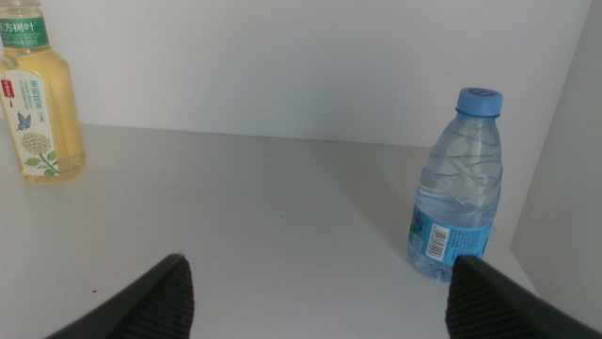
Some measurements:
To bring the tool in line with the pale-yellow tea bottle seen at column 35, row 104, nudge it left.
Along where the gripper points, the separation between its tips and the pale-yellow tea bottle seen at column 35, row 104 is 333 millimetres.
